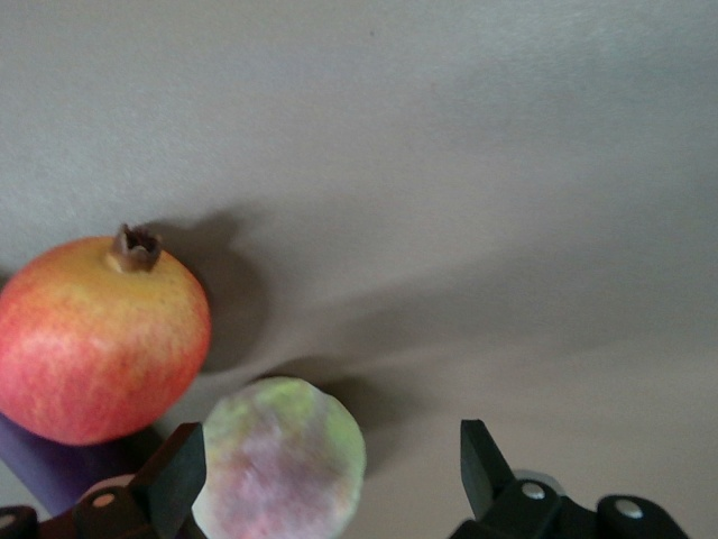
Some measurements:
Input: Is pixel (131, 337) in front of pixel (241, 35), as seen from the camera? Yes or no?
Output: yes
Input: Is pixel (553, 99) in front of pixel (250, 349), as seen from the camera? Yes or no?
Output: yes
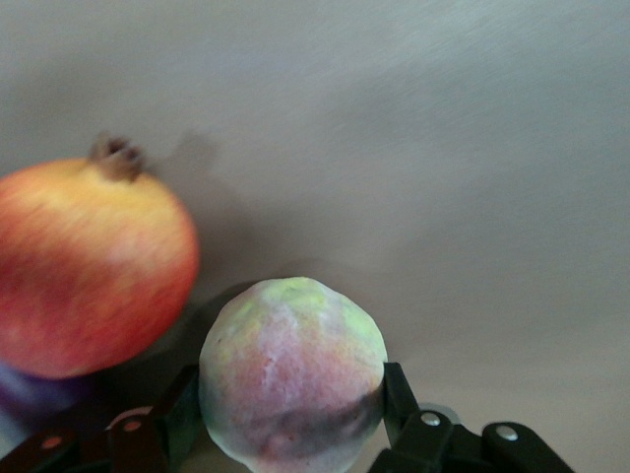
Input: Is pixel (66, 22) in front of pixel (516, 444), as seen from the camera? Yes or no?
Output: no
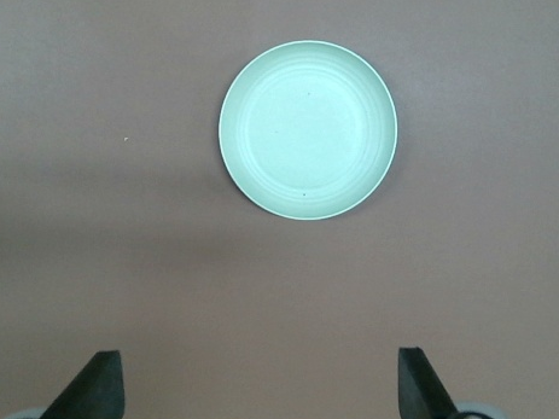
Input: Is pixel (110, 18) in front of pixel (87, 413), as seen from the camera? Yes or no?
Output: no
